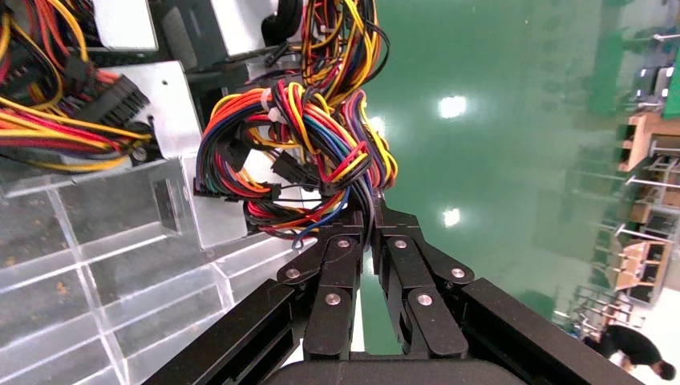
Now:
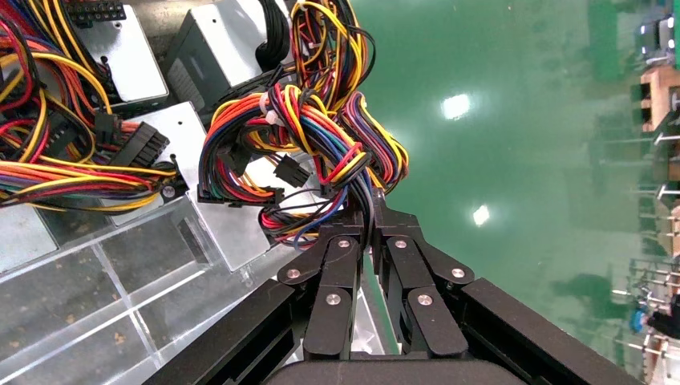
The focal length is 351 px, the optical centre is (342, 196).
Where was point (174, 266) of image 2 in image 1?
[135, 224]
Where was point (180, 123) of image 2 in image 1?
[164, 83]
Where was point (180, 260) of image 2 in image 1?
[142, 218]
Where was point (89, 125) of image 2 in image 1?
[58, 67]
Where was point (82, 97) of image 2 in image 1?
[54, 34]
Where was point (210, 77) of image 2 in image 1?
[208, 38]
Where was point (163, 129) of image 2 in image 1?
[144, 87]
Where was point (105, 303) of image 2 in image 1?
[52, 250]
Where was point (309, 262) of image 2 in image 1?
on the gripper
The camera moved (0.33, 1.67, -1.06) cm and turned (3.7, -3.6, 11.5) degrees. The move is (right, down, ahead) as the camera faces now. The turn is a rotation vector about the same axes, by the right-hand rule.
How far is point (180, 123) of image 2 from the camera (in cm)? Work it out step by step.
In image 1: (164, 83)
Lens distortion: small
Without the rotation = (164, 83) rotated by (-3.7, 3.6, -11.5) degrees = (178, 144)
Shift in y = 144 - 123 = 21 px
Pixels from centre = 144 - 196 = -52 px
Depth = (focal length * move down - pixels from centre * move ahead) / shift = (351 * 1.67 - (-52) * (-1.06)) / 21 = (586.17 - 55.12) / 21 = 531.05 / 21 = 25.3 cm
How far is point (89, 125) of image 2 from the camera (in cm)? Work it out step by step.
In image 1: (58, 67)
Lens distortion: small
Without the rotation = (58, 67) rotated by (-3.7, 3.6, -11.5) degrees = (80, 150)
Shift in y = 150 - 125 = 25 px
Pixels from centre = 150 - 196 = -46 px
Depth = (focal length * move down - pixels from centre * move ahead) / shift = (351 * 1.67 - (-46) * (-1.06)) / 25 = (586.17 - 48.76) / 25 = 537.41 / 25 = 21.5 cm
